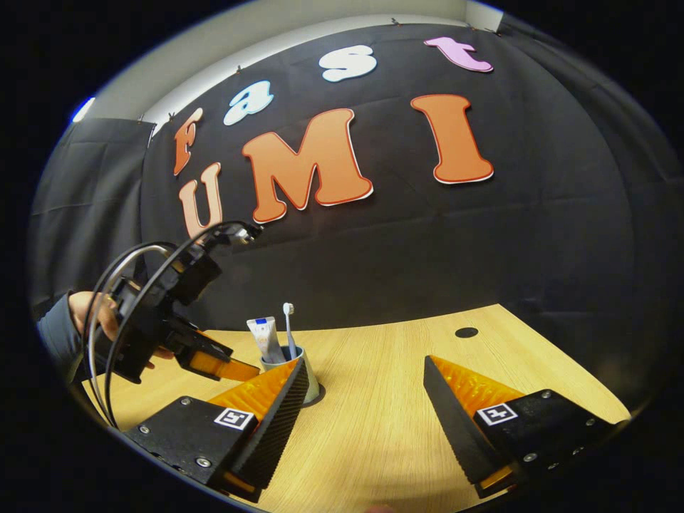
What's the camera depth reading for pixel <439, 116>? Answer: 424 mm.
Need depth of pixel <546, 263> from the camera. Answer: 411 mm.
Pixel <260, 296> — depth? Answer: 695 mm.
